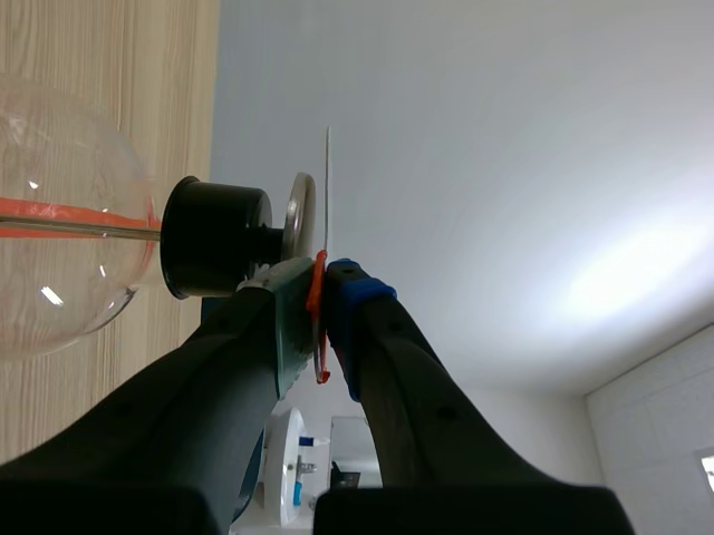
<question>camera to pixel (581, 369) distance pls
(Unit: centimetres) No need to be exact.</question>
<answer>243cm.</answer>
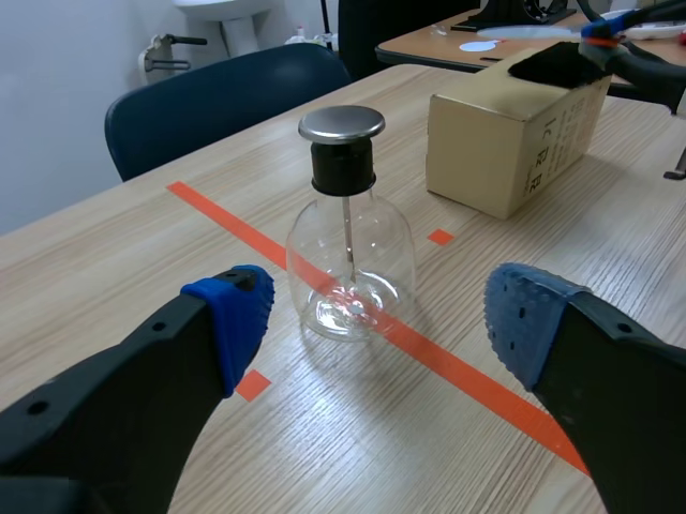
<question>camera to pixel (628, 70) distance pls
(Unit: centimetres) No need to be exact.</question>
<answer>28cm.</answer>
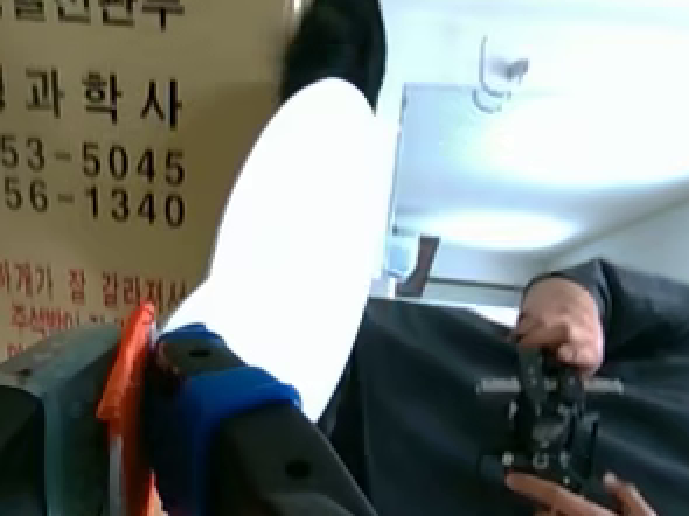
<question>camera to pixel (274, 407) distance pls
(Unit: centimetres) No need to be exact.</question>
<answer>9cm.</answer>
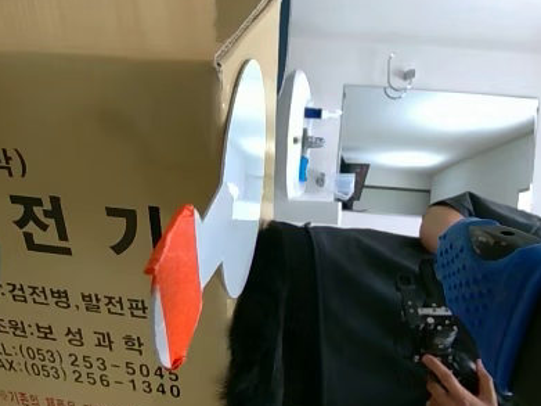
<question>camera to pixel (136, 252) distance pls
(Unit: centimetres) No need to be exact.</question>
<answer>14cm.</answer>
